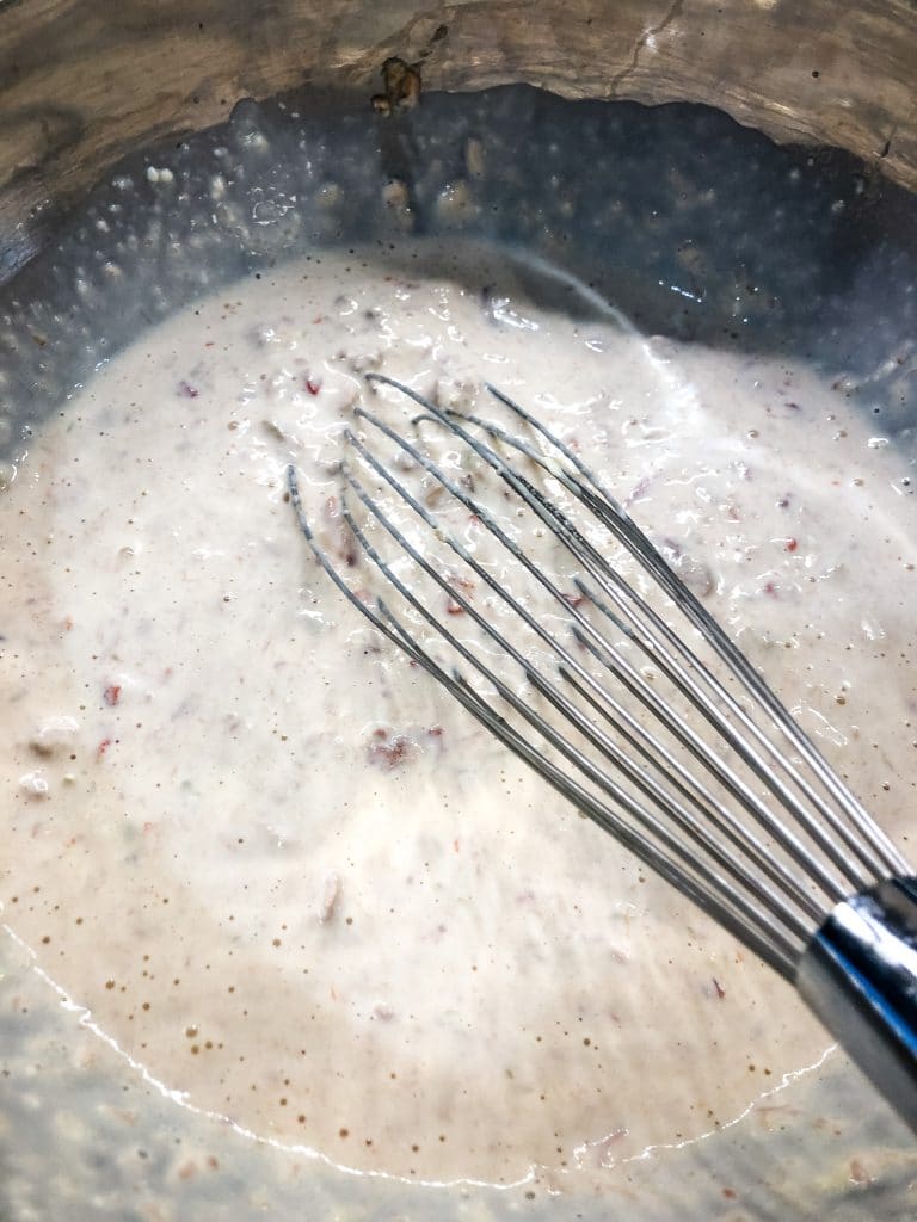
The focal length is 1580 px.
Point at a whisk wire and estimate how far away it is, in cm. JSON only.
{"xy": [607, 716], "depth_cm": 30.9}
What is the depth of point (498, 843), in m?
0.301
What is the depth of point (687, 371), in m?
0.348
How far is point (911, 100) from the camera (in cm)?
32.5
